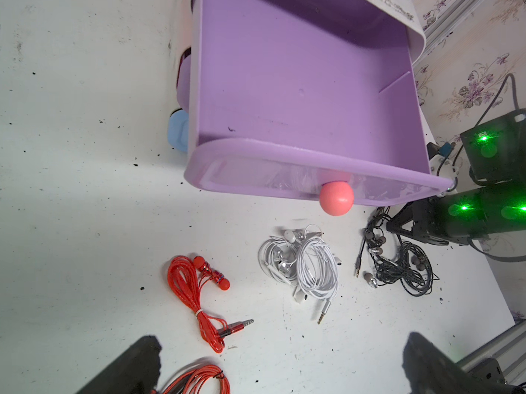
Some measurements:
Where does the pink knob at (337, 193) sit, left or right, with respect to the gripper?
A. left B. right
B.
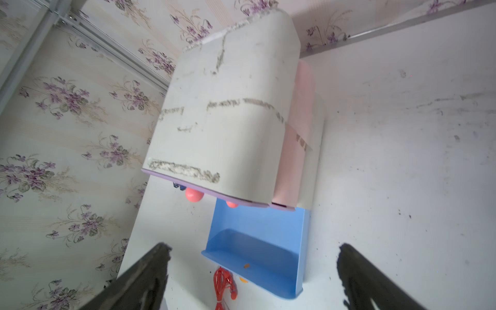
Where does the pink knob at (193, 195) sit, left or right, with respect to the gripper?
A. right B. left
B.
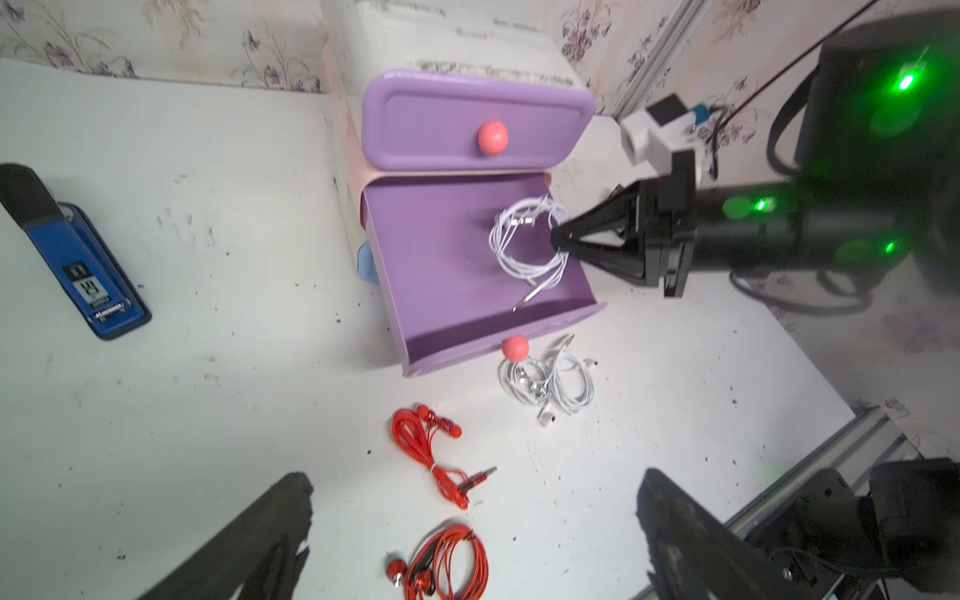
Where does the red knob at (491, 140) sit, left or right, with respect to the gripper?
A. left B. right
B.
